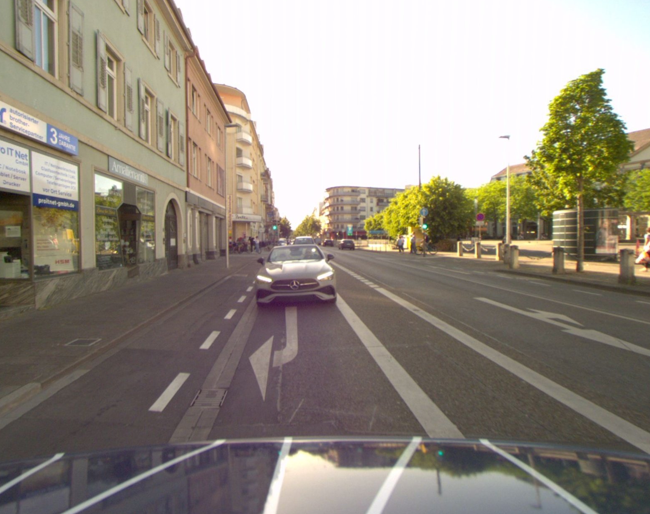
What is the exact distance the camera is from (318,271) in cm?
892

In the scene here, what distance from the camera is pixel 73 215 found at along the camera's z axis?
8.98m

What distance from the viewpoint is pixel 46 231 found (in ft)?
27.4

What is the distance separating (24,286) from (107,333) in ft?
8.56

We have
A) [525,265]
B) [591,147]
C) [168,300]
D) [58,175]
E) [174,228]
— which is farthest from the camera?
[525,265]

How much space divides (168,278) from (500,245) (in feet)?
60.7

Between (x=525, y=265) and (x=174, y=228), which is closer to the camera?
(x=174, y=228)

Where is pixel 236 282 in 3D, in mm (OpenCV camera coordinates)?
(-3389, 929, 14005)

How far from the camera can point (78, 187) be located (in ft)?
28.6

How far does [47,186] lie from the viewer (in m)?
7.58

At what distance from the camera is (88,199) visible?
9.18m

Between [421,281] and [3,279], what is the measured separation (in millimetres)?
10974

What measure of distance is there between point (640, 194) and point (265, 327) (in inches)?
2925

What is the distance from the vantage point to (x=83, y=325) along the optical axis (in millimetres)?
6606

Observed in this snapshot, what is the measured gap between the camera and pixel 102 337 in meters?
5.85

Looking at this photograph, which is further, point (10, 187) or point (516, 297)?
point (516, 297)

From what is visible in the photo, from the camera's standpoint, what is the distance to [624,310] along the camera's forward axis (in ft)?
27.6

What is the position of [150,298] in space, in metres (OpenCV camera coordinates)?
(-4.71, 1.11, 9.76)

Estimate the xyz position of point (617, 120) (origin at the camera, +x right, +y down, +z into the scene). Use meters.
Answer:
(10.15, -4.82, 14.42)

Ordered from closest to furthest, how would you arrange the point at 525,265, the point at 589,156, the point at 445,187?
the point at 589,156
the point at 525,265
the point at 445,187

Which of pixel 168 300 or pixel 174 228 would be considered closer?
pixel 168 300

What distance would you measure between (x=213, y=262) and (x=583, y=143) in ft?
62.0

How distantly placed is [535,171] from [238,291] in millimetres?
24253
